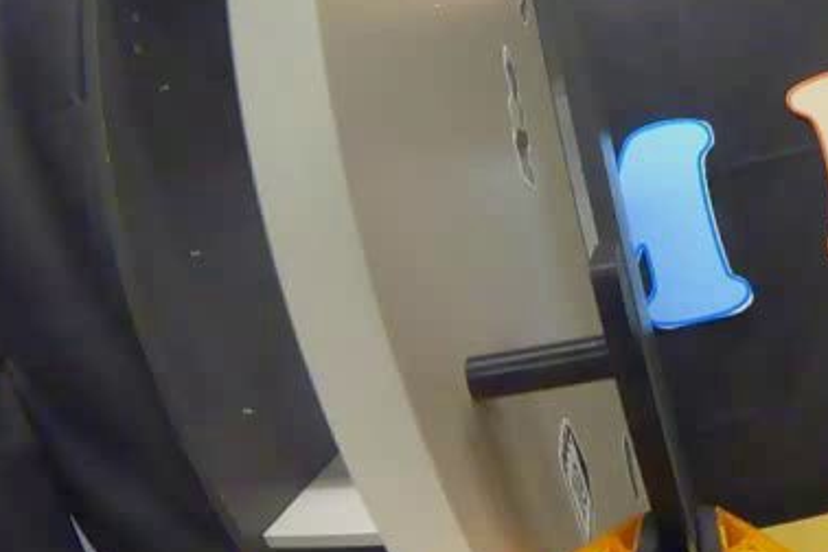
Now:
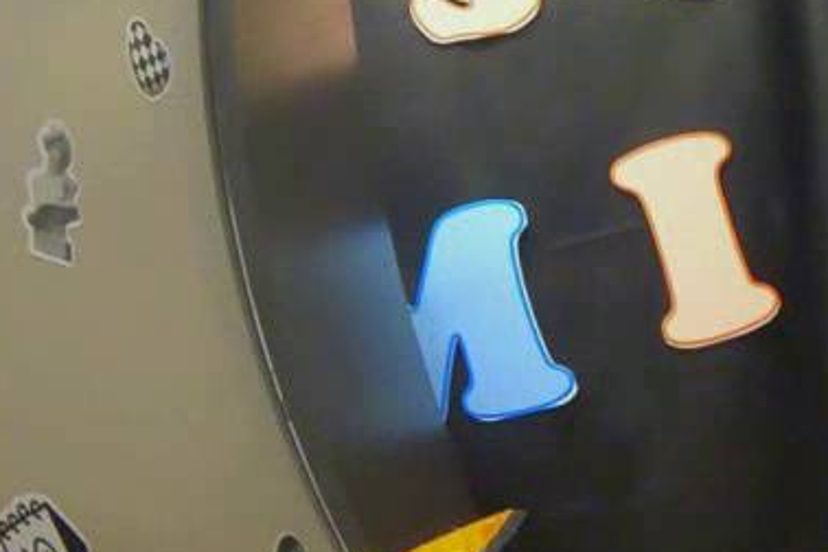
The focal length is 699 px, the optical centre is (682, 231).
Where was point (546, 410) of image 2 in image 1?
[723, 318]
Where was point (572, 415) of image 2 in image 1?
[746, 323]
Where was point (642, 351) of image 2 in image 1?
[810, 265]
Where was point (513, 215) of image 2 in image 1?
[701, 134]
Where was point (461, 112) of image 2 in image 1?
[647, 35]
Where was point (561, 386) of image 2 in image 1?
[738, 296]
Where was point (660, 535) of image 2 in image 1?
[807, 439]
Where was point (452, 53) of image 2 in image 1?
out of view
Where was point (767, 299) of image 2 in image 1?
out of view
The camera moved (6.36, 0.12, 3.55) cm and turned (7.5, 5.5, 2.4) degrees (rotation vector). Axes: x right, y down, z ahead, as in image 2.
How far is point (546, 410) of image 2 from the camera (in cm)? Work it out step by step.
Same point in image 1: (723, 318)
Lens distortion: too large to triangulate
Estimated depth ~ 38.3 cm
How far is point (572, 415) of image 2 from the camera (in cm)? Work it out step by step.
Same point in image 1: (746, 323)
Lens distortion: too large to triangulate
Estimated depth ~ 38.8 cm
